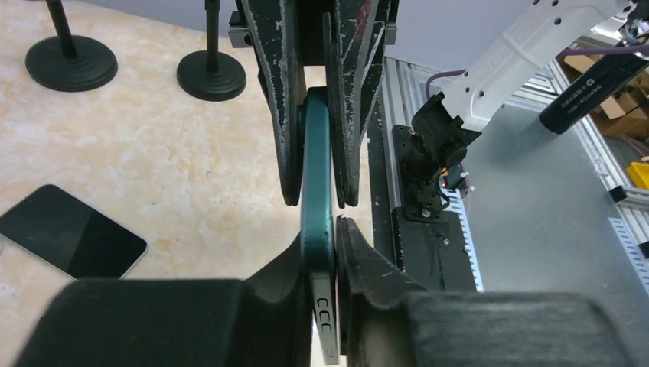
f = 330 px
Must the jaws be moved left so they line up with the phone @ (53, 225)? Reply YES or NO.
YES.
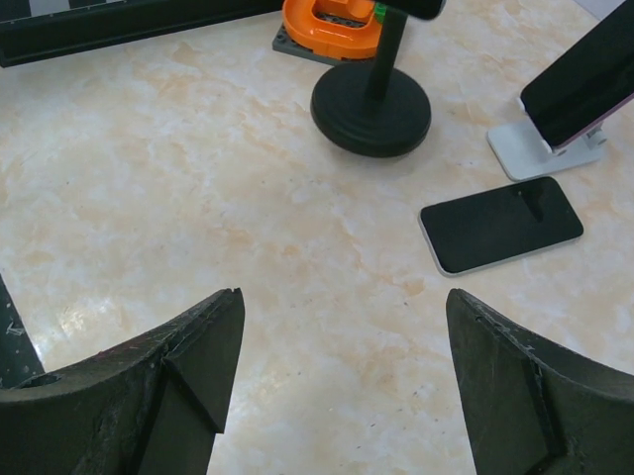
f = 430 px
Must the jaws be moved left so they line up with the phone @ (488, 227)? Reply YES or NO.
NO.
